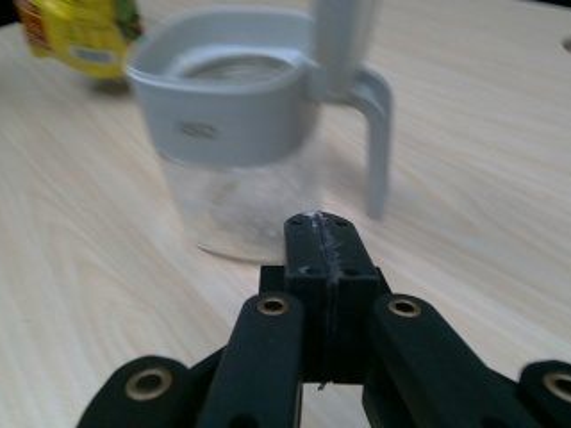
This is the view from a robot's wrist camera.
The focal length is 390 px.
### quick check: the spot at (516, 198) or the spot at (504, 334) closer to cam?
The spot at (504, 334)

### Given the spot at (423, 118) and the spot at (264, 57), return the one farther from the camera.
The spot at (423, 118)

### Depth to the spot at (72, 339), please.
183 mm

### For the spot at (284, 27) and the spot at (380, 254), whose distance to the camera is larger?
The spot at (380, 254)

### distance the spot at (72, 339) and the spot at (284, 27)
180 mm

